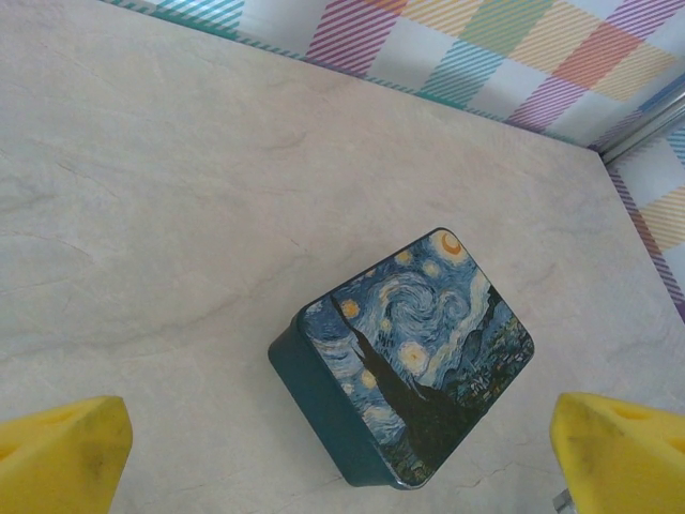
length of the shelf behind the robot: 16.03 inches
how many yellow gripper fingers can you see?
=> there are two yellow gripper fingers.
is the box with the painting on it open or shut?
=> it's shut
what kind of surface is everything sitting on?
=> it's a pale, marble-look surface with faint veins.
I need the length of the tin at (x=412, y=359). Answer in cm. Just the number.
=> 18.2
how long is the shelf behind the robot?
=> 16.03 inches
Does the tin at (x=412, y=359) fit in 9 cm of space side to side?
=> no
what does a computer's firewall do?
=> it filters network traffic to block connections that aren't allowed.
